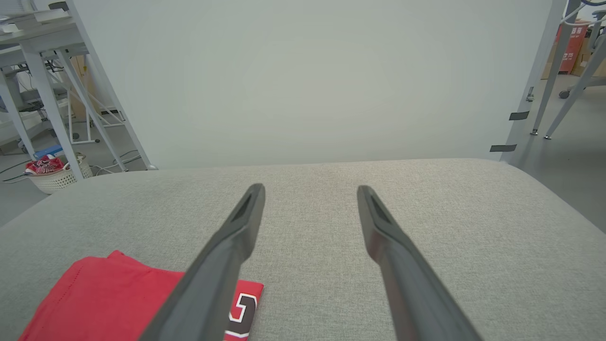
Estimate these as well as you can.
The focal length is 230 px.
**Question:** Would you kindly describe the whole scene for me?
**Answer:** Two grey gripper fingers reach over a light, textured surface, with a piece of red fabric lying at the lower left. A large pale panel stands upright behind the surface. Further back there are tables or stands with metal legs, and a basket on the floor at the left.

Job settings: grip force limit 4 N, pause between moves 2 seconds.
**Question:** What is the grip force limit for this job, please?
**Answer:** It is 4 N.

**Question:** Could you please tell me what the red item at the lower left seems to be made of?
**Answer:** It seems to be made of soft fabric.

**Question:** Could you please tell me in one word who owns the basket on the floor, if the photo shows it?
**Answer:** Unknown

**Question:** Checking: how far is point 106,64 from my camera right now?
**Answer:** About 0.699 meters

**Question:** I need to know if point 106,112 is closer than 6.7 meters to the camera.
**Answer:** Yes

